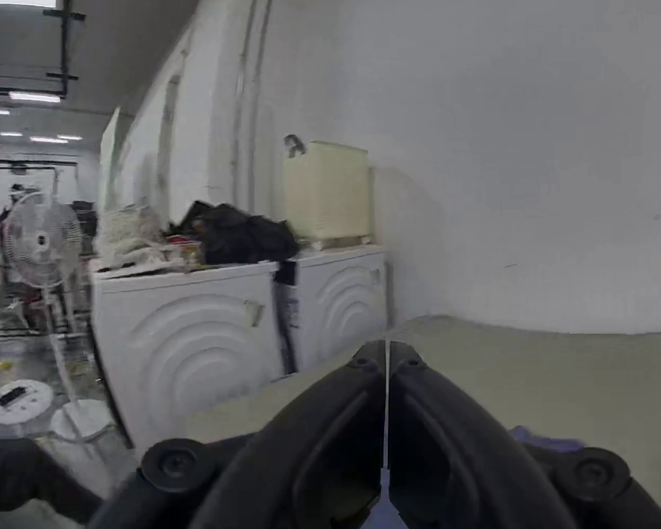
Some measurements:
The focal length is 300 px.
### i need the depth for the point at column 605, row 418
41.9 centimetres

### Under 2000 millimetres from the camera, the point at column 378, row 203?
yes

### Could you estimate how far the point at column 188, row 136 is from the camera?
189.5 centimetres

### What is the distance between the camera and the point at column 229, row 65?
162.8 centimetres

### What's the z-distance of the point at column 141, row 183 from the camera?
285.8 centimetres

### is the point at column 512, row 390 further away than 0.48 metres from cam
yes

